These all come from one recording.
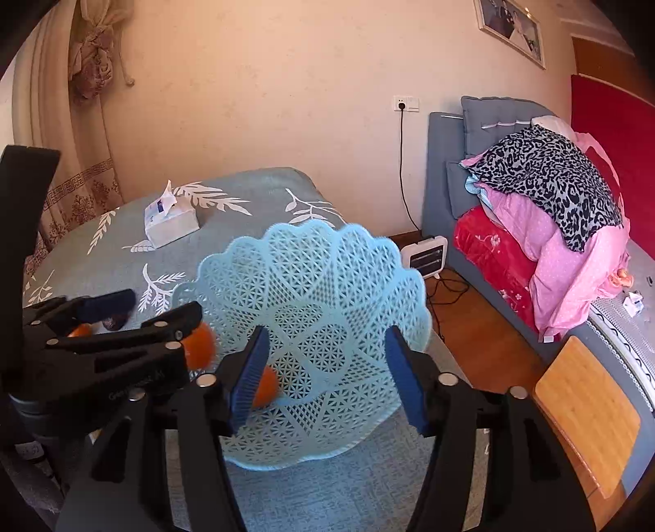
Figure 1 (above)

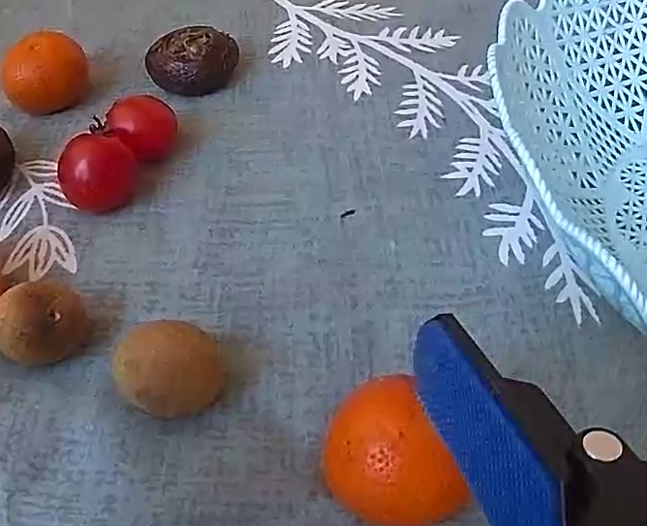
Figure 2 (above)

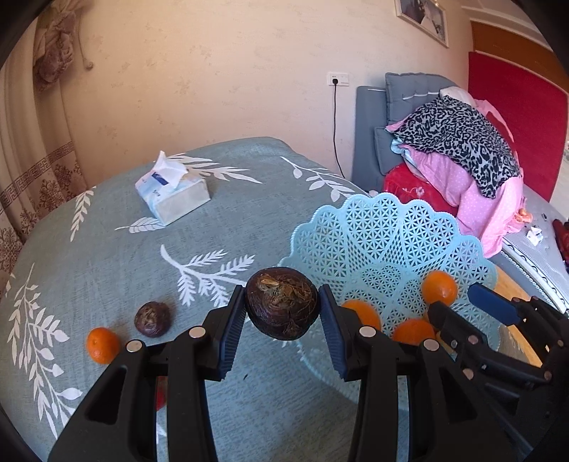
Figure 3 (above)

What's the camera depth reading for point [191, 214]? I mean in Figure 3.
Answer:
Approximately 12.6 inches
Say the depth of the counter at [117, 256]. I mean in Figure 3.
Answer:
Approximately 10.0 inches
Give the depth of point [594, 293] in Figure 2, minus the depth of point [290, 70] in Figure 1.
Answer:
-27.7 inches
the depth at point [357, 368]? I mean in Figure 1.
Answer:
Approximately 7.3 inches
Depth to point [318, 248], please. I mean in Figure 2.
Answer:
Approximately 7.9 inches
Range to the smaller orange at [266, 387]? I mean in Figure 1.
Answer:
Approximately 6.0 inches
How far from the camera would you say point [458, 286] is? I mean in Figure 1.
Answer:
Approximately 51.4 inches
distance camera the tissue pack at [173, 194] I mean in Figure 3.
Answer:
Approximately 11.5 inches
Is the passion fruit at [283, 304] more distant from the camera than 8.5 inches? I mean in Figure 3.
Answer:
No
